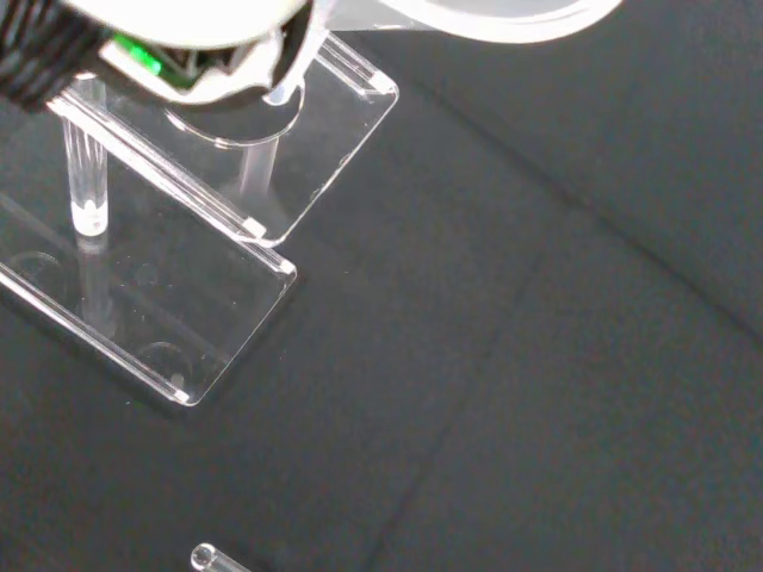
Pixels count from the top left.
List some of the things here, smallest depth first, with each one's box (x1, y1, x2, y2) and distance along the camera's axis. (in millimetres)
1. clear test tube: [62, 77, 108, 237]; 312 mm
2. clear acrylic rack: [0, 35, 398, 406]; 388 mm

